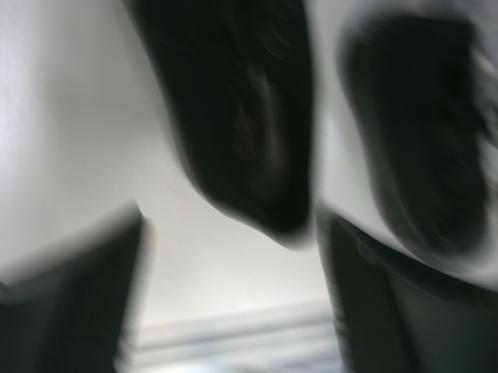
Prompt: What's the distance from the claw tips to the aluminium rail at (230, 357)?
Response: About 20.1 cm.

